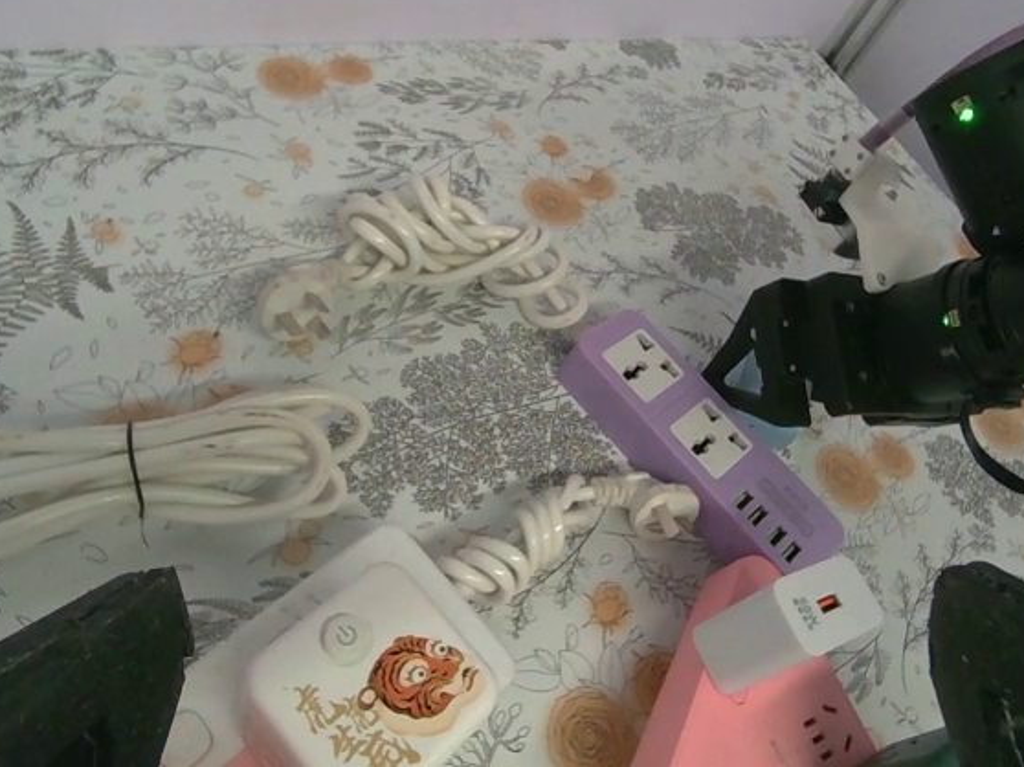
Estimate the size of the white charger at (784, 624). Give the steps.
Real size ≈ 6.9 cm
Endpoints: (704, 663), (868, 584)
Size in the image = √((868 − 704)² + (663 − 584)²) = 182 px
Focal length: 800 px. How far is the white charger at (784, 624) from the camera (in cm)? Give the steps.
Distance = focal length × real size ÷ size in the image = 800 × 6.9 ÷ 182 = 30.3 cm
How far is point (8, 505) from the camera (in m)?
0.278
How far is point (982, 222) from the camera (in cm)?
29.7
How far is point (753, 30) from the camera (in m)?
0.716
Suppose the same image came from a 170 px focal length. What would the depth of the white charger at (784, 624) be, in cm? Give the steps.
Distance = focal length × real size ÷ size in the image = 170 × 6.9 ÷ 182 = 6.4 cm
